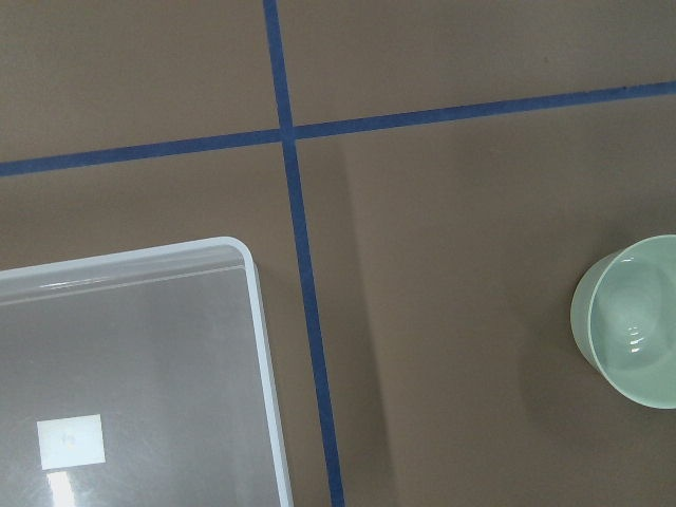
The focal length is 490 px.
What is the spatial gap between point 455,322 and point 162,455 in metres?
0.235

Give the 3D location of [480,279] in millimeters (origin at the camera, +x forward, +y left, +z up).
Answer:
(372, -107, -17)

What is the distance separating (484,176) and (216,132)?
0.203m

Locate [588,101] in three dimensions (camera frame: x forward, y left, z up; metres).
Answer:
(0.379, -0.193, 0.120)

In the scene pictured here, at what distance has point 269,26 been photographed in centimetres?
36.5

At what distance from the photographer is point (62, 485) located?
349mm

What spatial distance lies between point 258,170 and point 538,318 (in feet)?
0.783

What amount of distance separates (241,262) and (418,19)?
227 millimetres

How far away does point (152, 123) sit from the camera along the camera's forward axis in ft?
1.176

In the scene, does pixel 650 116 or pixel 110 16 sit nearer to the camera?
pixel 110 16

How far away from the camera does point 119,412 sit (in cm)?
35.2

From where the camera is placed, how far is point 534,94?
377 mm

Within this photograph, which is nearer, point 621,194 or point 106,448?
point 106,448

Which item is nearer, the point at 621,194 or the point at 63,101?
the point at 63,101

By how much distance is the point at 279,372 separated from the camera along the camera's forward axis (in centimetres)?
36.1

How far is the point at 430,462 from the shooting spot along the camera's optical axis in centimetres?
36.7

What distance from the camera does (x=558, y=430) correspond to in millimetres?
373

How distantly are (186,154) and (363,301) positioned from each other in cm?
16.9

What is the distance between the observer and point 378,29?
0.370m

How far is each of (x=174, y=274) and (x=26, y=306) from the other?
106mm

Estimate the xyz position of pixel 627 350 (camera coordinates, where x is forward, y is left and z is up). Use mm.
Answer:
(375, -221, -72)
